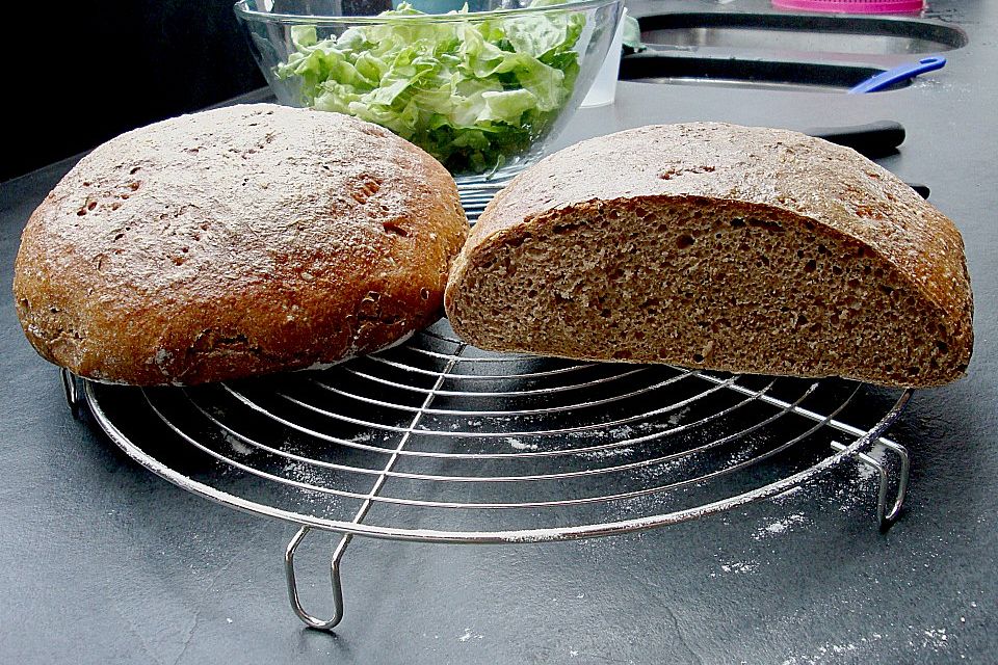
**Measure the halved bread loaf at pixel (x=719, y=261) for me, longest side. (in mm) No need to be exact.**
209 millimetres

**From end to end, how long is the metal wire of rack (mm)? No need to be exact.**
334 millimetres

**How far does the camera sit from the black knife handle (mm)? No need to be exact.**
784 millimetres

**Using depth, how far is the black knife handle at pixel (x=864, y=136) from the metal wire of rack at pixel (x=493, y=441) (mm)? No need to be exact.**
358 millimetres

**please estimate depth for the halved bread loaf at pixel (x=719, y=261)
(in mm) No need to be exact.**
547 millimetres

